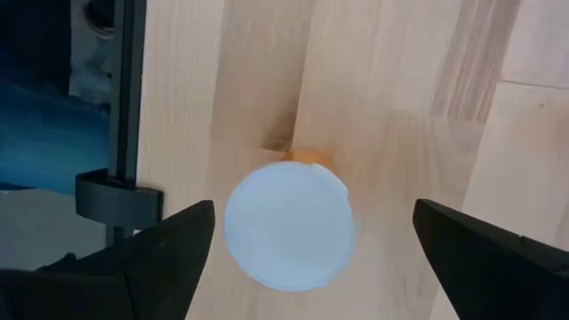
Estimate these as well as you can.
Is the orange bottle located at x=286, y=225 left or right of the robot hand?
Left

